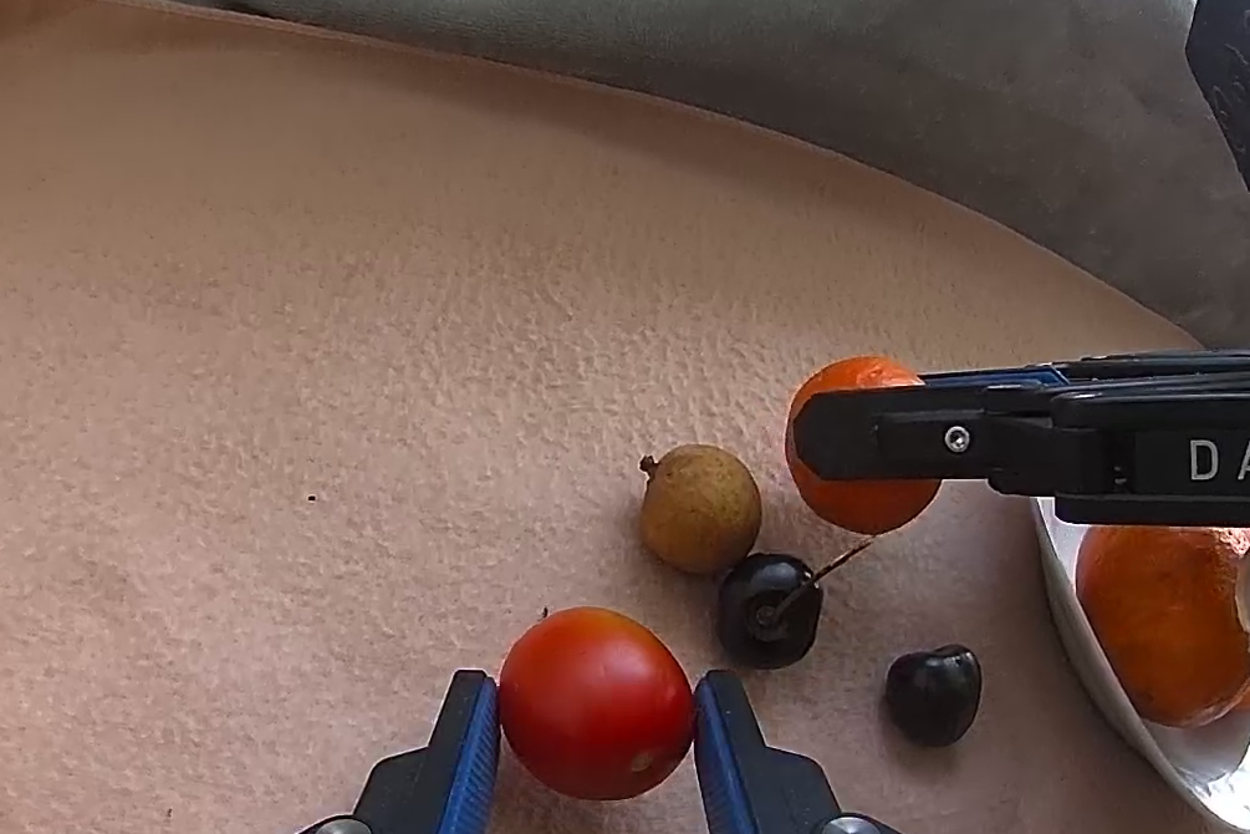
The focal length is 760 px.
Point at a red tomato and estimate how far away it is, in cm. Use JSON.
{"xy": [595, 693], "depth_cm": 10.9}
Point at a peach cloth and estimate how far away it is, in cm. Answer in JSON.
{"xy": [146, 391], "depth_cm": 14.2}
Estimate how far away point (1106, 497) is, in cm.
9.2
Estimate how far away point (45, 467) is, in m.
0.124
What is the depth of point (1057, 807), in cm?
16.3
